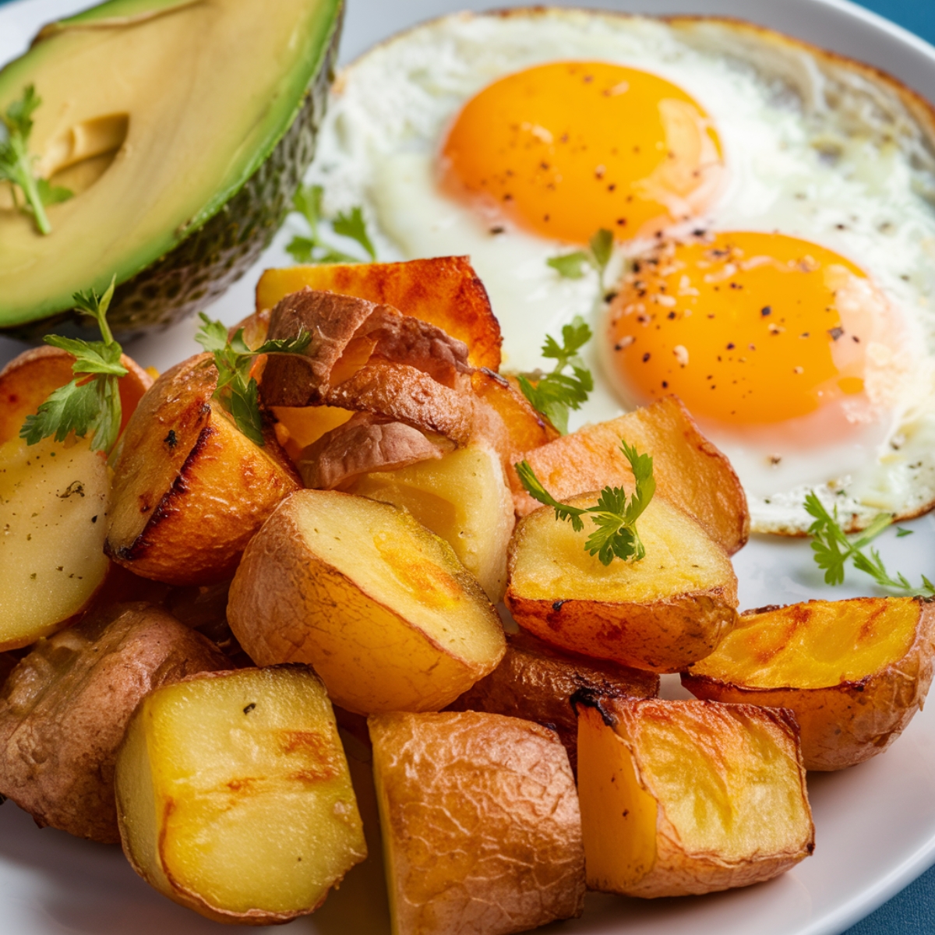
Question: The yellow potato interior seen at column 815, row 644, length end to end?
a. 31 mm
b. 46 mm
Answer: a

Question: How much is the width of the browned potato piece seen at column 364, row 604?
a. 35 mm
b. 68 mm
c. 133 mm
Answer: a

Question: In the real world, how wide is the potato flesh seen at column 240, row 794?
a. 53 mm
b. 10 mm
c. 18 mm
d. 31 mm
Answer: d

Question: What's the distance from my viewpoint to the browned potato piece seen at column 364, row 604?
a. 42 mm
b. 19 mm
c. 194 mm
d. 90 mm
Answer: c

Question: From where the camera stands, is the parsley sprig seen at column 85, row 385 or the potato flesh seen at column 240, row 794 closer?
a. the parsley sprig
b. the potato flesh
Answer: b

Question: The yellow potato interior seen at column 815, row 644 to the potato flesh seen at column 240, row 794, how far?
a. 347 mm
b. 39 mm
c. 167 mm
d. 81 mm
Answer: d

